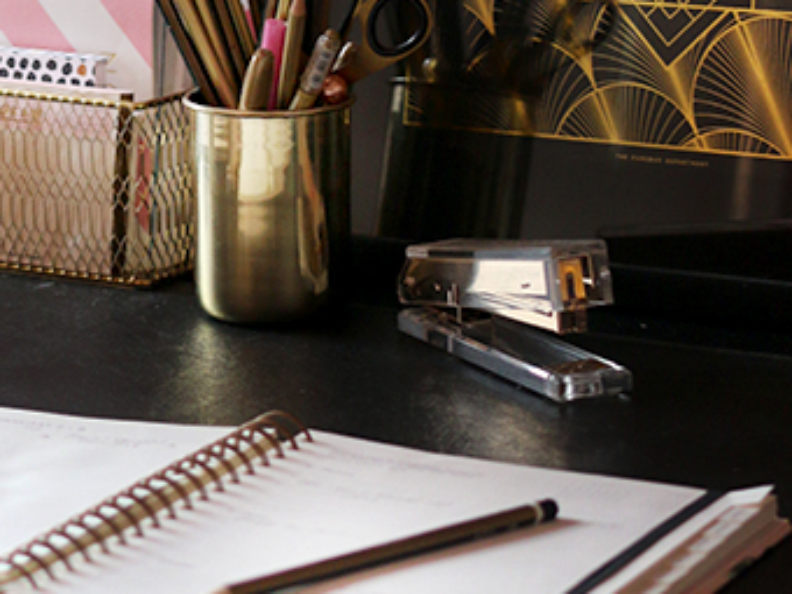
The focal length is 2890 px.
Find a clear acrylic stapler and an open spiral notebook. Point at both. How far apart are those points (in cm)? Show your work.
Clear acrylic stapler: pixel (513, 310), depth ≈ 118.9 cm
Open spiral notebook: pixel (164, 550), depth ≈ 97.1 cm
Offset across the image ≈ 15.4 cm
Depth offset = 118.9 - 97.1 = 21.8 cm
Straight-line distance = sqrt(offset across the image^2 + depth offset^2) = sqrt(15.4^2 + 21.8^2) = 26.7 cm
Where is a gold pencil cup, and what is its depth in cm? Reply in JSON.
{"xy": [269, 208], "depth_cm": 122.0}
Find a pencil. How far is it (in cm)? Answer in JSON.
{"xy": [385, 553], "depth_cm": 95.9}
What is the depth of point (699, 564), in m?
0.972
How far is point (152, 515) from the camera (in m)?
0.988
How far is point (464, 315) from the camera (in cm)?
120.9
